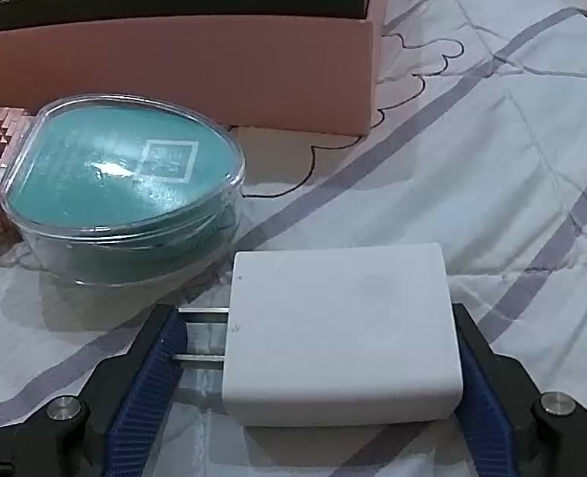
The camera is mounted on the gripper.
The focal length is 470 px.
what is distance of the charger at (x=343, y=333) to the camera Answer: 0.097 meters
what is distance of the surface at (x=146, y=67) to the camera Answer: 0.157 meters
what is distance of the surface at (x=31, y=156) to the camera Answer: 0.123 meters
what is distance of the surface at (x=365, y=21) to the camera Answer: 0.129 meters
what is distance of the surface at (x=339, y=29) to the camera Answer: 0.132 meters
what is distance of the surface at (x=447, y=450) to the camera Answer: 0.095 meters
